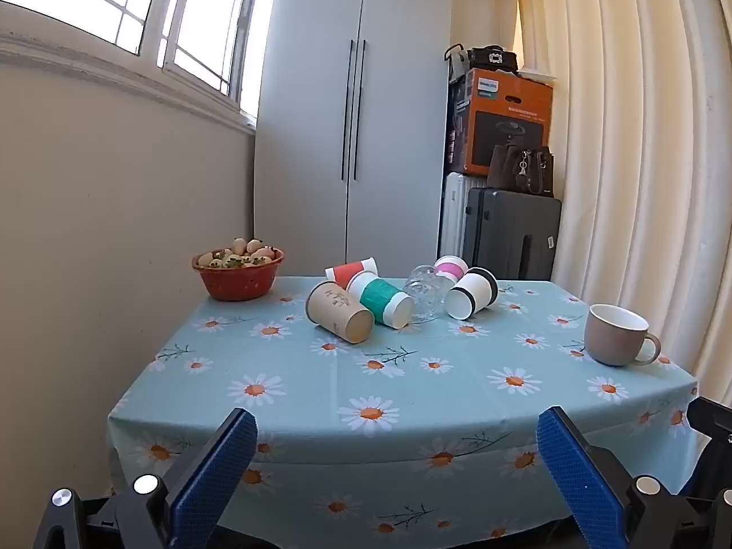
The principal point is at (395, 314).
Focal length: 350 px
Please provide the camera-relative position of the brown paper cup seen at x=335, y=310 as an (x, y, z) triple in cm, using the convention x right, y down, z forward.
[-8.7, -0.5, 47.6]
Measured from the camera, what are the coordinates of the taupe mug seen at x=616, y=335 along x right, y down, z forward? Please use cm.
[30.6, 3.0, 42.6]
